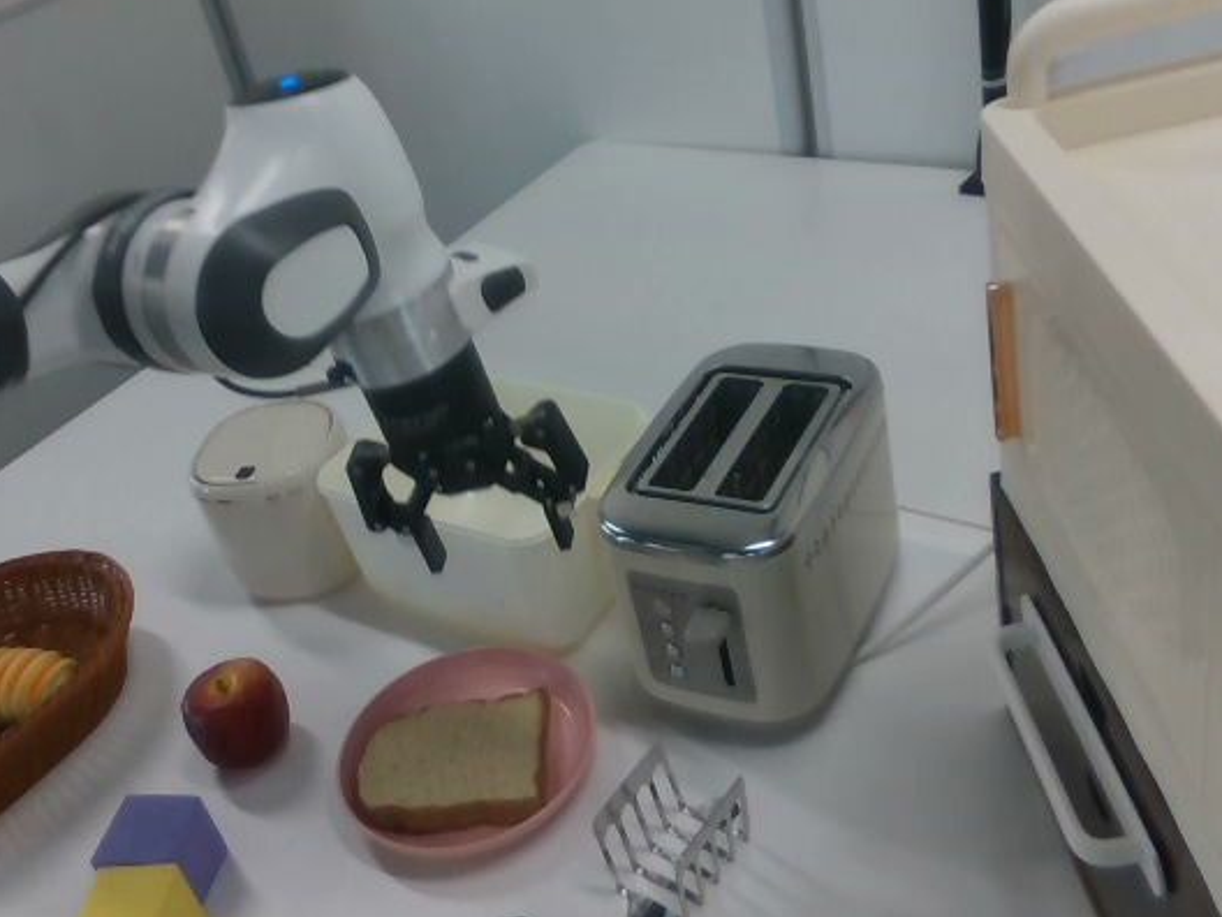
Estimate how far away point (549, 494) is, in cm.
88.9
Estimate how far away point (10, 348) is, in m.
0.728
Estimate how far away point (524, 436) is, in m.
0.875
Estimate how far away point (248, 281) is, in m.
0.697
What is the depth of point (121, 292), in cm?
73.5
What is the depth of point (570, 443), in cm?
88.6
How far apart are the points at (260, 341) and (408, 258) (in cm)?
11.6
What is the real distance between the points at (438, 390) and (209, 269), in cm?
17.9
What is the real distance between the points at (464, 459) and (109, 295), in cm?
24.1
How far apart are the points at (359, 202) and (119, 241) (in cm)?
12.8
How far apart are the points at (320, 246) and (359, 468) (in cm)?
21.4
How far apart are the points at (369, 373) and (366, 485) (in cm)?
11.3
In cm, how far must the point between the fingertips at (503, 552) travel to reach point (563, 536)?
5.1
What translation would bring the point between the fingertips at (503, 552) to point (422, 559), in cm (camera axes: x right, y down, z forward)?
-5.4, 0.5, 0.3
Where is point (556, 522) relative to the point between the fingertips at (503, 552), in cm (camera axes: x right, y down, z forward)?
3.5, -2.3, -3.6
